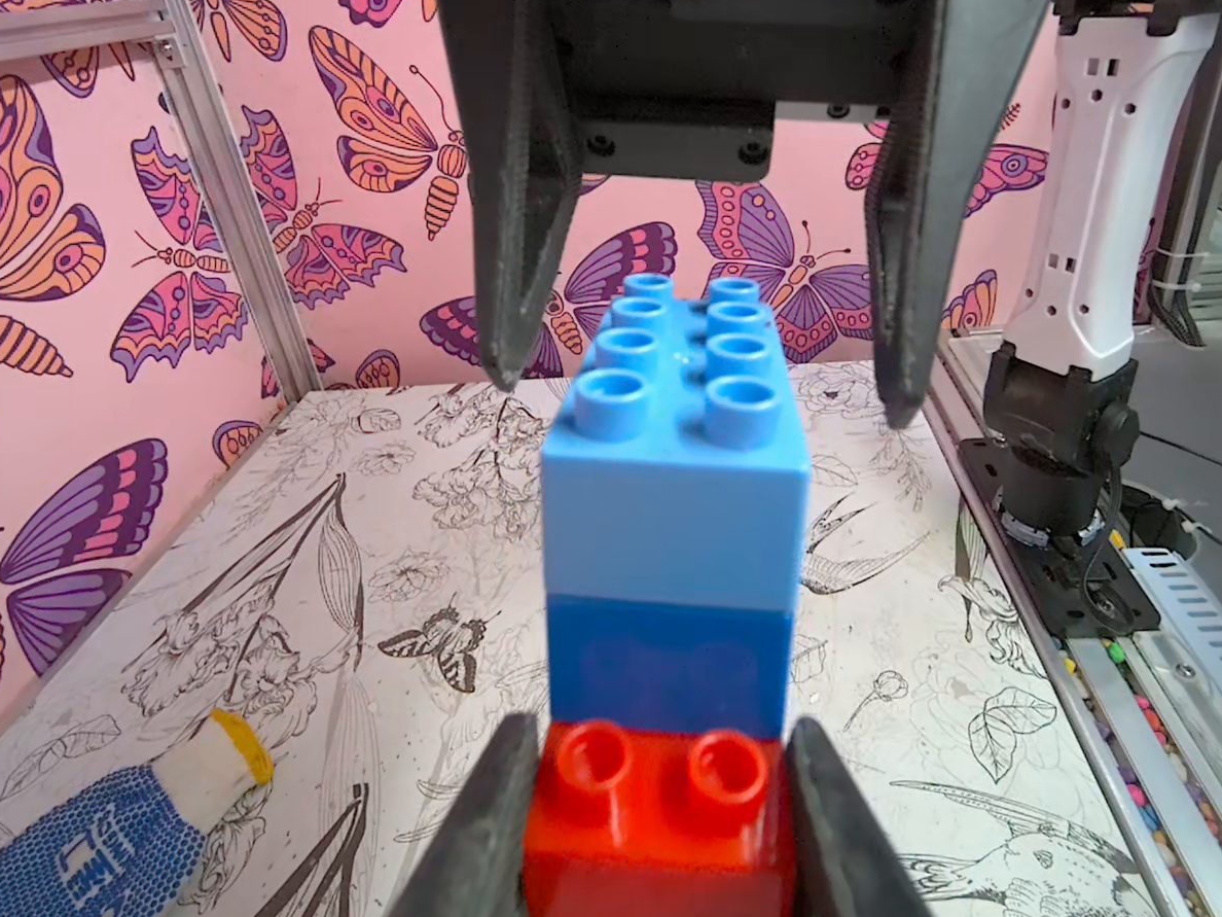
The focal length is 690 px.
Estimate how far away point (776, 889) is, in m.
0.079
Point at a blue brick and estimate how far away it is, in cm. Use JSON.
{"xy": [649, 666], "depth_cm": 8.9}
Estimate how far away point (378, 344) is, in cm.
86.3
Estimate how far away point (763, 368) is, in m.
0.097
